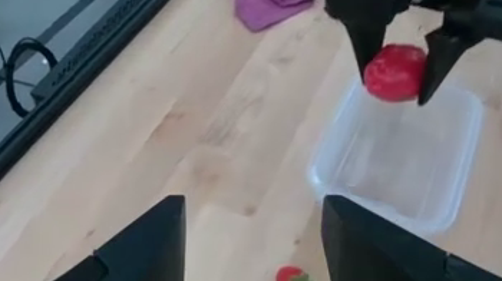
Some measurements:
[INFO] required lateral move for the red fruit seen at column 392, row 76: right
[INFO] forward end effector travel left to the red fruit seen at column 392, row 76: 25.5 cm
